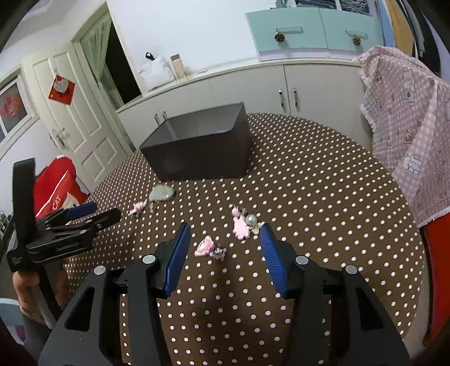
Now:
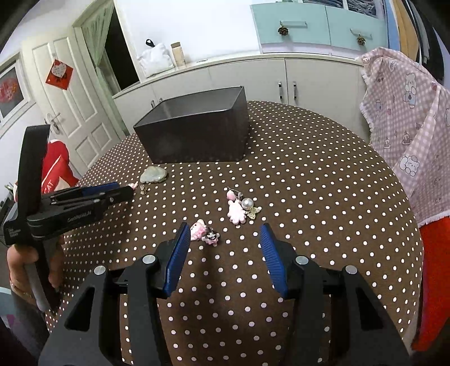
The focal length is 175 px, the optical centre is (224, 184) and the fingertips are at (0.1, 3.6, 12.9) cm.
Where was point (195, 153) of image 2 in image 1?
[201, 170]
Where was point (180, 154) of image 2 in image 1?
[186, 171]
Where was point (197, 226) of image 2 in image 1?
[205, 242]
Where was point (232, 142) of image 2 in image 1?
[235, 159]
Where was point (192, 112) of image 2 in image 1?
[196, 133]
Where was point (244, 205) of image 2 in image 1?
[248, 221]
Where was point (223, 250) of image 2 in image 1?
[229, 264]
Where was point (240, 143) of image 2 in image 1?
[243, 160]
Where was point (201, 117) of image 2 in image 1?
[204, 139]
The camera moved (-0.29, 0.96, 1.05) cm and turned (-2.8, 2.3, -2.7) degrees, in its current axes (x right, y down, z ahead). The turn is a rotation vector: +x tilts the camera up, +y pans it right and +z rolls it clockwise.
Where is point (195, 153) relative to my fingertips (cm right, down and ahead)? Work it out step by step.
Same point in image 1: (201, 170)
Lens distortion: small
Without the rotation = (201, 170) rotated by (2.8, -2.3, 2.7) degrees = (195, 160)
Disparity in y = 160 - 153 = 7 px, too small to triangulate
Depth ~ 21.6 cm
Right of the camera = (x - centre x) * depth / focal length = (195 - 224) * 21.6 / 175 = -3.6 cm
Down from the camera = (y - centre y) * depth / focal length = (153 - 184) * 21.6 / 175 = -3.8 cm
Offset = (right, down, depth) - fingertips = (-3.6, -3.8, 21.6) - (0.1, 3.6, 12.9) = (-3.7, -7.4, 8.7) cm
Between the fingers? no
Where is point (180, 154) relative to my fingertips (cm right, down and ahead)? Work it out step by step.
Same point in image 1: (186, 171)
Lens distortion: small
Without the rotation = (186, 171) rotated by (2.8, -2.3, 2.7) degrees = (179, 160)
Disparity in y = 160 - 154 = 6 px, too small to triangulate
Depth ~ 22.4 cm
Right of the camera ~ -5.8 cm
Down from the camera ~ -3.9 cm
Offset = (right, down, depth) - fingertips = (-5.8, -3.9, 22.4) - (0.1, 3.6, 12.9) = (-5.9, -7.5, 9.5) cm
Between the fingers? no
